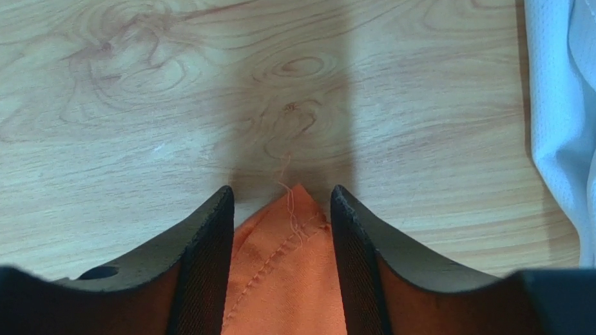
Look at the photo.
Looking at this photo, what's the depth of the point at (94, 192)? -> 150 mm
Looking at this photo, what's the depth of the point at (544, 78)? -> 132 mm
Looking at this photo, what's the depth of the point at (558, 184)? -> 148 mm
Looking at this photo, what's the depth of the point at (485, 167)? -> 153 mm
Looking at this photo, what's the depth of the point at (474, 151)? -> 150 mm
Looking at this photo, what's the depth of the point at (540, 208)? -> 160 mm
